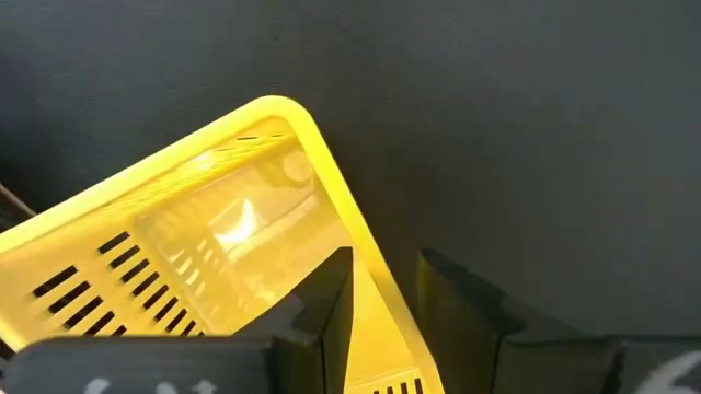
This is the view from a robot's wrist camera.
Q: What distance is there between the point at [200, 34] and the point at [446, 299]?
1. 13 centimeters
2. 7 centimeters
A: 1
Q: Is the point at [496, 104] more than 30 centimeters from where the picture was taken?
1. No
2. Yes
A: 1
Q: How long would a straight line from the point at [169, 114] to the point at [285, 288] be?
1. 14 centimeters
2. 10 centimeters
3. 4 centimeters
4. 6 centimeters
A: 2
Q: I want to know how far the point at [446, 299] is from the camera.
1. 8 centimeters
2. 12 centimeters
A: 1
